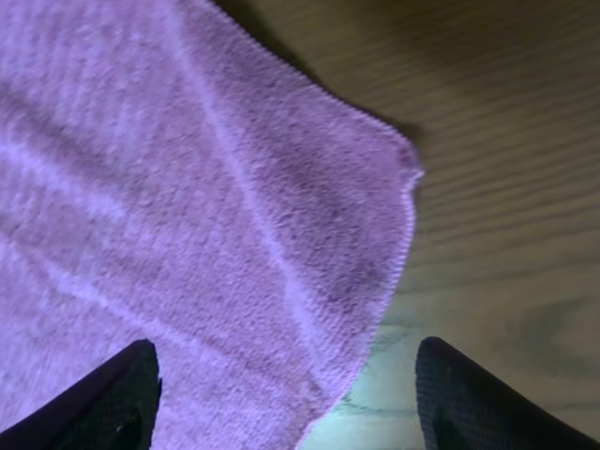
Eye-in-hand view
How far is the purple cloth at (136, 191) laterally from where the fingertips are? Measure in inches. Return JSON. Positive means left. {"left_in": 2.8}
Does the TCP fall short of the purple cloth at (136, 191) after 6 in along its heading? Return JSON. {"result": false}
